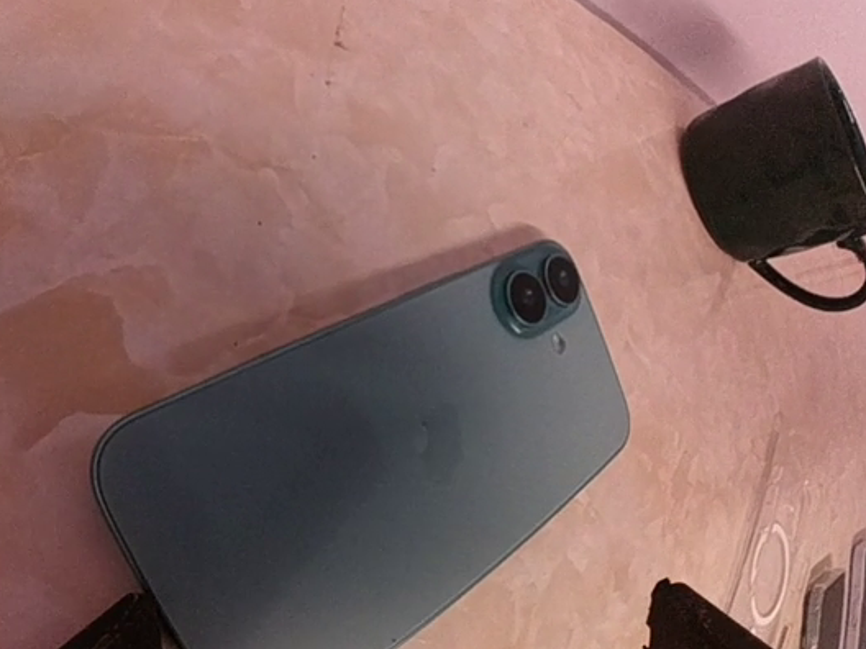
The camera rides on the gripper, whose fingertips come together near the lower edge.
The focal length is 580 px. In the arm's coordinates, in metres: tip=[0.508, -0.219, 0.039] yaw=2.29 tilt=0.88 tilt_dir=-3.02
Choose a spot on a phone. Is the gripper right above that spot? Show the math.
Phone: pixel (305, 503)
Spot straight below the gripper: (342, 606)
Gap right in the picture: about -0.009 m
Gap up in the picture: about 0.024 m
Picture right, in the arm's axes = (cos(yaw), sin(yaw)) = (cos(2.29), sin(2.29)) = (-0.659, 0.752)
Picture up, in the arm's axes = (-sin(yaw), cos(yaw)) = (-0.752, -0.659)
Move = gap right * picture right + gap up * picture up = -0.009 * (-0.659, 0.752) + 0.024 * (-0.752, -0.659) = (-0.012, -0.023) m
New position = tip + move = (0.508, -0.219) + (-0.012, -0.023) = (0.496, -0.242) m
Length of the move = sqrt((-0.012)^2 + (-0.023)^2) = 0.026 m
Lined up (within 0.02 m)? 0.026 >= 0.02, so no
